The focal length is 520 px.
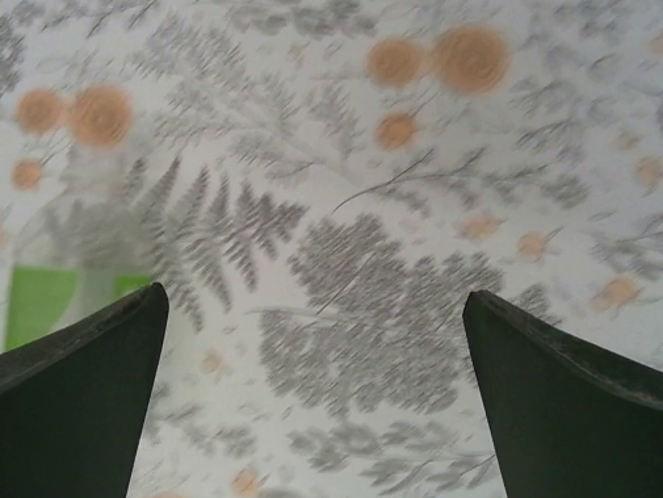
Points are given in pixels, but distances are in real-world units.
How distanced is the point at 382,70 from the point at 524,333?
0.210 metres

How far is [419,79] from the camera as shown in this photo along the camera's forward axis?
0.918ft

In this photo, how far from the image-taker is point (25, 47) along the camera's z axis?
0.310 meters

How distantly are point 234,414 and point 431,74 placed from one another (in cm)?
21.3

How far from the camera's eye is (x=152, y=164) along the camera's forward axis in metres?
0.295

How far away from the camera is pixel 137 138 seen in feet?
0.976

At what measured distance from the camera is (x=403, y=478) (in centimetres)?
26.8

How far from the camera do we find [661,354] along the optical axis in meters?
0.257

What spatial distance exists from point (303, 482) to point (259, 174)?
16.7cm

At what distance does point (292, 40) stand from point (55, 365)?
0.247 meters

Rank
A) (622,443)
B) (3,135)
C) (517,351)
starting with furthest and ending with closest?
(3,135) > (517,351) > (622,443)

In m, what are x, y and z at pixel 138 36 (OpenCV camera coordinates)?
(-0.116, -0.128, 0.302)

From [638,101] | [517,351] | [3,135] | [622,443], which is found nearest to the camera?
[622,443]

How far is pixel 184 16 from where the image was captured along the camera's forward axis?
11.77 inches

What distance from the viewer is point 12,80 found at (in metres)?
0.310

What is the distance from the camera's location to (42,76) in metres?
0.308

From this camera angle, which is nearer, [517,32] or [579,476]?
[579,476]

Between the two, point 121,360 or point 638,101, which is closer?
point 121,360

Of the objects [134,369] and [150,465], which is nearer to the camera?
[134,369]

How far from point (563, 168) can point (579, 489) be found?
0.704 feet

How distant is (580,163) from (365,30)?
13.6 cm

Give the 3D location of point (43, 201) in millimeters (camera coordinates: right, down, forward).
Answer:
(-172, -28, 302)

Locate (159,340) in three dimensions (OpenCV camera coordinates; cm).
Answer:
(-4.8, 2.5, 14.3)
